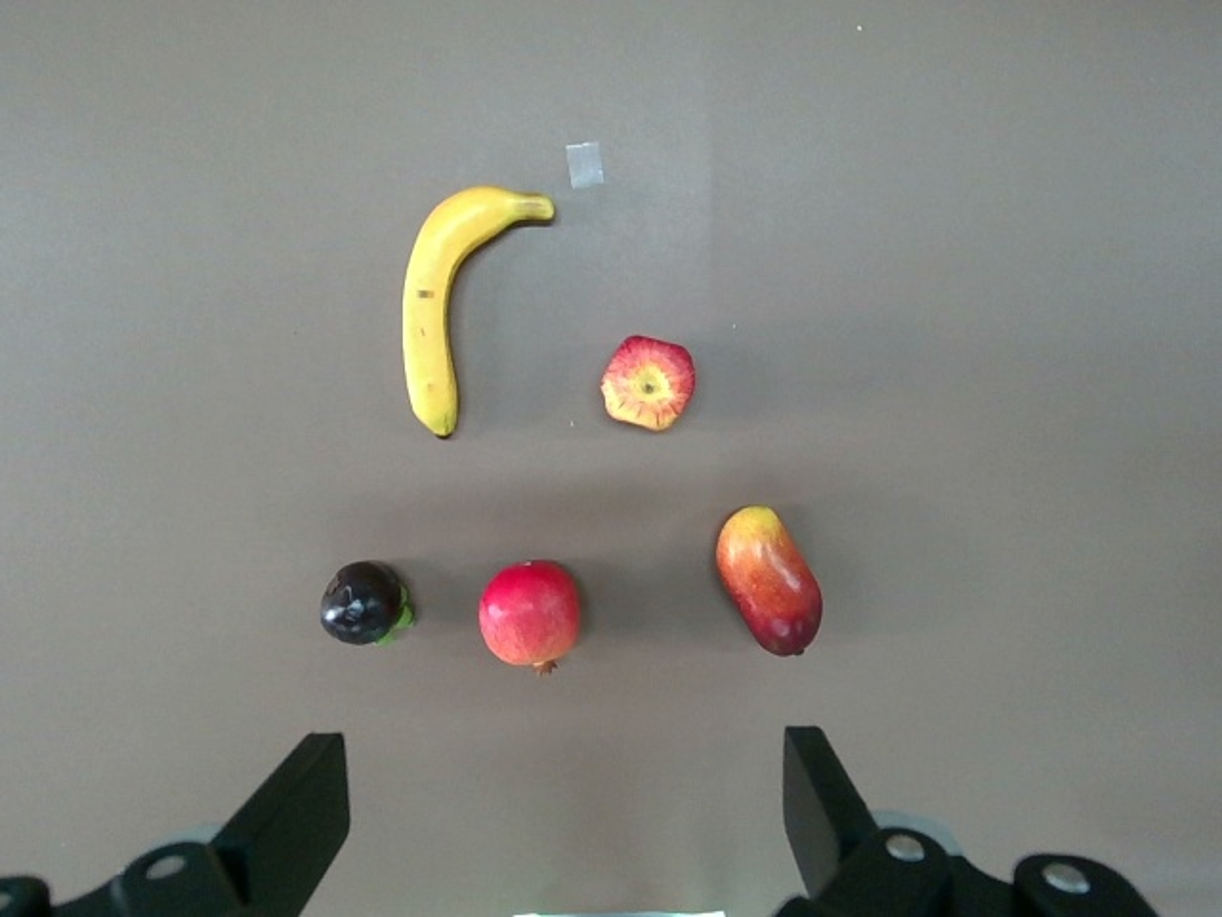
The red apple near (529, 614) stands 6.7 centimeters high.
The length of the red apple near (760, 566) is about 11.5 centimeters.
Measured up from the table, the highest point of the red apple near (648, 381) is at 6.3 centimeters.
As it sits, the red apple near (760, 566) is 5.4 centimeters tall.
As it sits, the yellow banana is 3.6 centimeters tall.
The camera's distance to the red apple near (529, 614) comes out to 53.8 centimeters.
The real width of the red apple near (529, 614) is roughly 7.4 centimeters.
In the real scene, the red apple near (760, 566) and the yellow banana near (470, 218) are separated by 32.4 centimeters, point to point.
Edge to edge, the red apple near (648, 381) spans 6.2 centimeters.
